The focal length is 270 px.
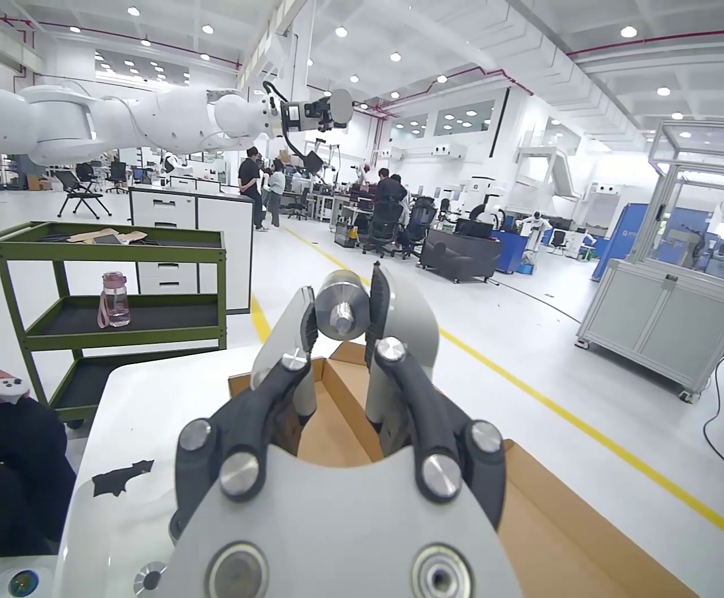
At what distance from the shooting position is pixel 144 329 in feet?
3.32

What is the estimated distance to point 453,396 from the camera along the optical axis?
56.97 inches

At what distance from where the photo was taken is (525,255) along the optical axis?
4136mm

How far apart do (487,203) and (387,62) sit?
3374 mm

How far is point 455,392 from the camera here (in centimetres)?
148.3

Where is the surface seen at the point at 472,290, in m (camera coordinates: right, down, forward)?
(1.360, -0.004, 3.170)

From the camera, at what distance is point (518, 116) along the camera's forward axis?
452.6 cm

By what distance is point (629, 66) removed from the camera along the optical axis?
9.641 ft

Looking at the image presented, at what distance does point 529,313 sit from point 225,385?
2.96m

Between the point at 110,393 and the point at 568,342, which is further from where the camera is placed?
the point at 568,342

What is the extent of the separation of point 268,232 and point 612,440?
14.787 ft

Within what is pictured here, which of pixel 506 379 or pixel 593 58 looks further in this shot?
pixel 593 58

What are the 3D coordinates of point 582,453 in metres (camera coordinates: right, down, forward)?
(1.060, 0.765, 1.190)

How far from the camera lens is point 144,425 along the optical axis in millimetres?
471

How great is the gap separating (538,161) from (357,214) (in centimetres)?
345.5

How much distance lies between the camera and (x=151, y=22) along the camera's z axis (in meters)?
4.11

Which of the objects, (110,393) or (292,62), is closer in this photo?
(110,393)
